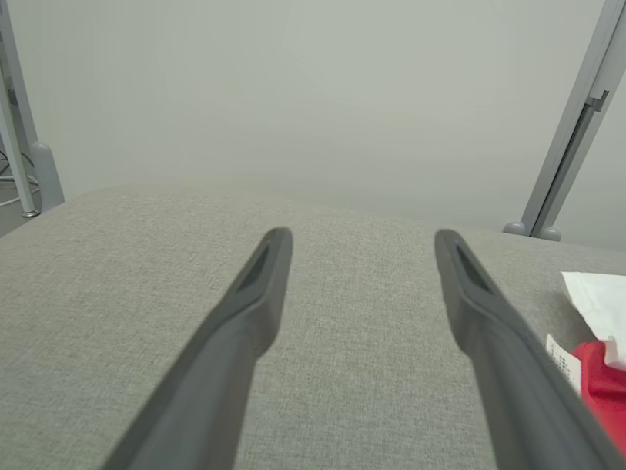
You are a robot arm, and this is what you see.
Q: Can you tell if the point at (66, 413) is more than 500 millimetres away from the camera?
A: No.
Q: Work out whether the point at (92, 201) or the point at (5, 408) is the more distant one.
A: point at (92, 201)
Q: How far does the camera sit from the point at (587, 15), in mm?
A: 484
Q: What's the spatial distance between the point at (511, 457) and the point at (5, 408), in mm?
A: 258
Q: How far from the camera would you say the point at (511, 457) is, in mm?
A: 58
Q: If I drew a straight line from the point at (587, 15) to the point at (66, 413), how long would it be, in mm?
A: 732
